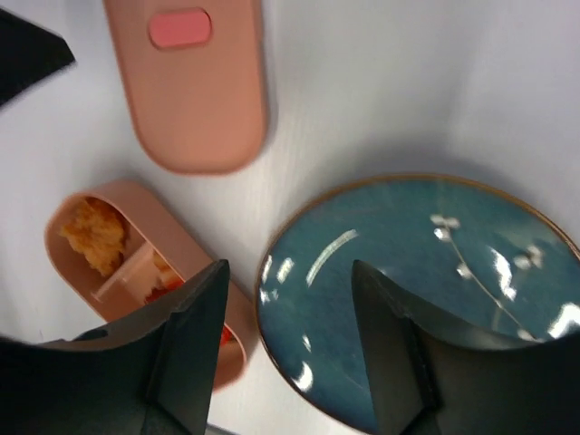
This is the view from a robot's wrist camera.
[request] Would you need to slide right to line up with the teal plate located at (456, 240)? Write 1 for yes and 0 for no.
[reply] 1
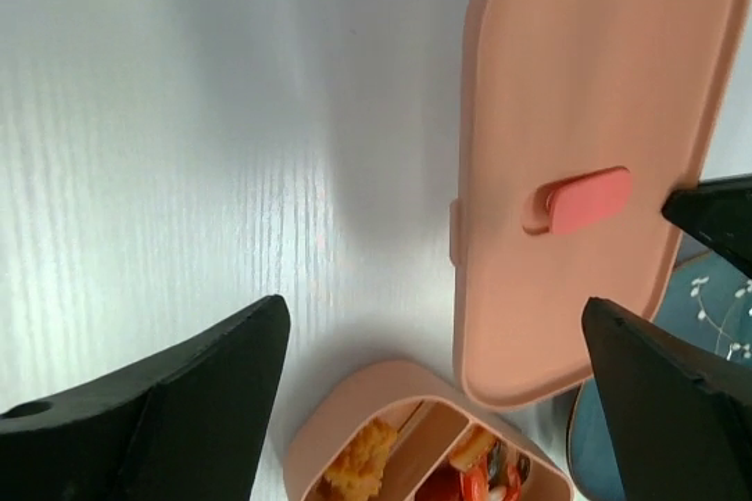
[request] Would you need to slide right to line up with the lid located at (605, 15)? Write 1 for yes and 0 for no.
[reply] 1
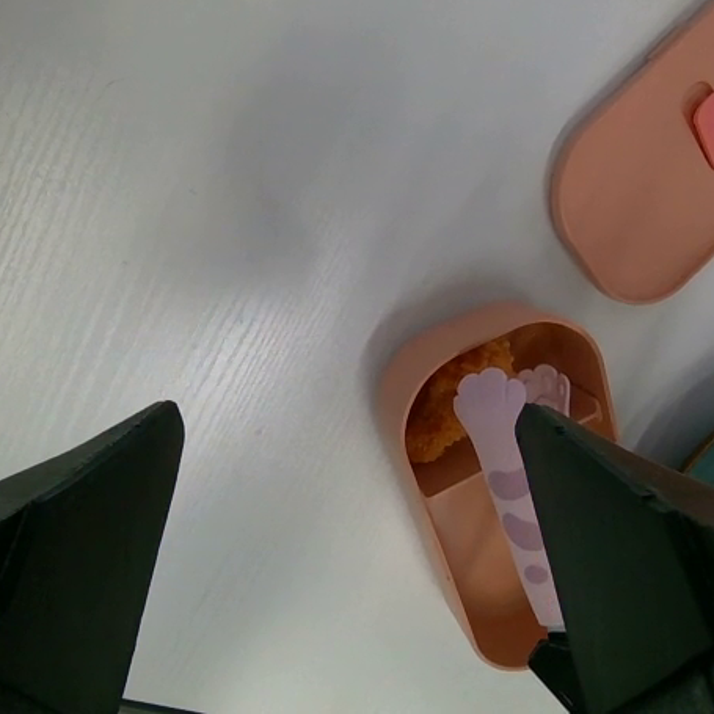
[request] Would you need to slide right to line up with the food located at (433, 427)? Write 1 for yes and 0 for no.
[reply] 1
